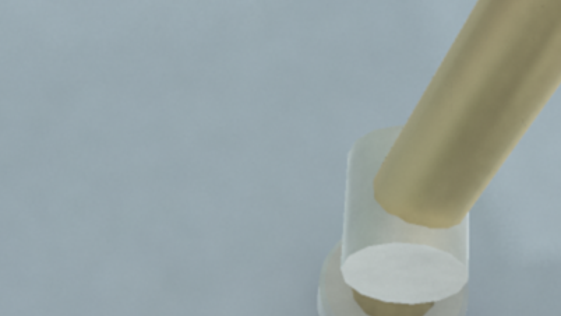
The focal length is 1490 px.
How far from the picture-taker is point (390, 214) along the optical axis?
93.7cm

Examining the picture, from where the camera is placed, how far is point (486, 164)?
34.26 inches

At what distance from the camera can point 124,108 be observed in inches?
46.49

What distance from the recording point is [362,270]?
3.141 ft

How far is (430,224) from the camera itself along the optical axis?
3.042ft

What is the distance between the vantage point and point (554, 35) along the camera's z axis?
29.96 inches

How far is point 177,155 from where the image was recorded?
1.158 meters

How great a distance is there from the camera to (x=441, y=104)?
0.846 metres
